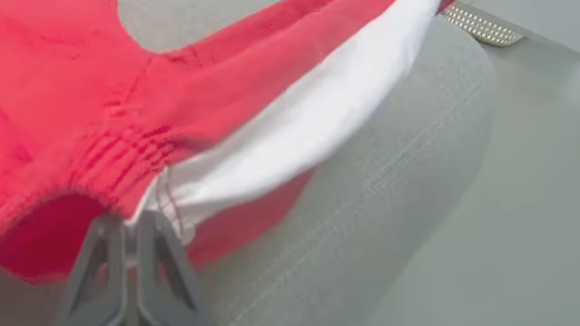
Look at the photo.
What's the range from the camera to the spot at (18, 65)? 28.9 centimeters
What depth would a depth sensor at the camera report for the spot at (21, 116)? 25.3 centimeters
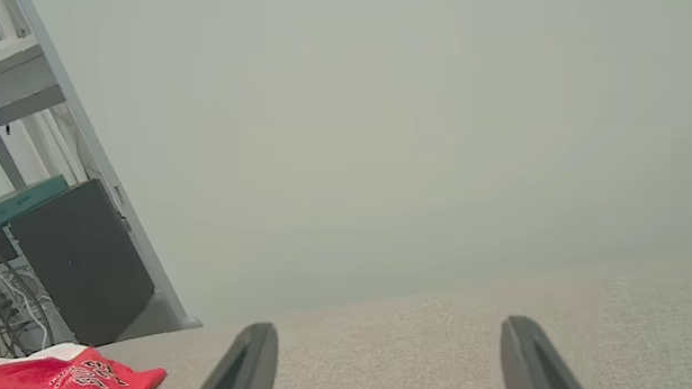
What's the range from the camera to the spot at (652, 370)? 30.0 centimeters
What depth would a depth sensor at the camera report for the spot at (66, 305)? 153.4 centimeters
